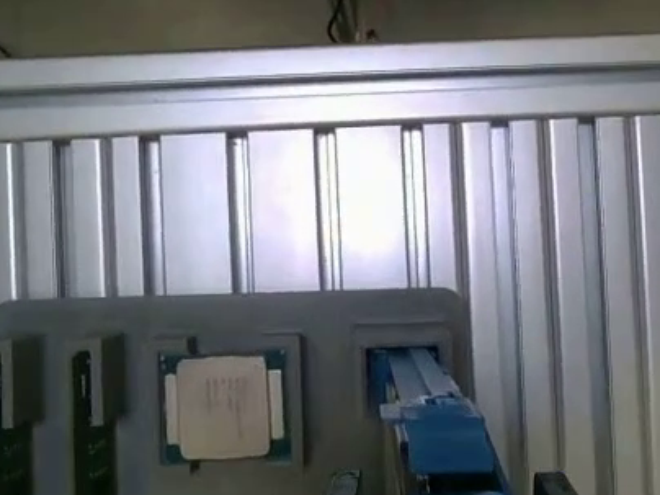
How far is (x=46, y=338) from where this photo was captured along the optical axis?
0.29 m

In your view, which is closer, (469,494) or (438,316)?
(469,494)

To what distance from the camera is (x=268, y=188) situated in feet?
0.96

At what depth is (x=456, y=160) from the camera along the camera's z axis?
0.942 ft

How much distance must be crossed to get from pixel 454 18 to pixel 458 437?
3.617 ft

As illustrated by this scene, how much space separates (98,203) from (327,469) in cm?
15.5

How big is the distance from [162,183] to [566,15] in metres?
1.02

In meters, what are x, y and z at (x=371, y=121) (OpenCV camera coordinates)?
(0.019, -0.057, 0.290)

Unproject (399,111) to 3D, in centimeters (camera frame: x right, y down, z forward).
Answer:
(3.2, -6.1, 28.8)

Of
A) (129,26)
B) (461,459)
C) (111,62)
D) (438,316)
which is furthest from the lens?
(129,26)

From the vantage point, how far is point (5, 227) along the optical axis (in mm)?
302

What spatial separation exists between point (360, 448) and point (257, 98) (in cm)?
16.2

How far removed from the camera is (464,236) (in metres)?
0.29

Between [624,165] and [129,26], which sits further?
[129,26]

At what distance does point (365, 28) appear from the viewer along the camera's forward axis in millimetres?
1130

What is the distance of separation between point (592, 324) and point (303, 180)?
14.6 centimetres

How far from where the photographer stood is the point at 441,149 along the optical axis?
0.29 meters

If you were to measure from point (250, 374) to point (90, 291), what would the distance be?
8.5 centimetres

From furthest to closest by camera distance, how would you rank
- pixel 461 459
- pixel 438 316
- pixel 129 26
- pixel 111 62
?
pixel 129 26, pixel 111 62, pixel 438 316, pixel 461 459

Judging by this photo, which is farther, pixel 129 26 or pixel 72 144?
pixel 129 26

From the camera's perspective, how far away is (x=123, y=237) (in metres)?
0.30

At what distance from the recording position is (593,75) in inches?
11.19

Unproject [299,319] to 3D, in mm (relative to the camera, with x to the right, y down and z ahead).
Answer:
(-13, 31, 283)
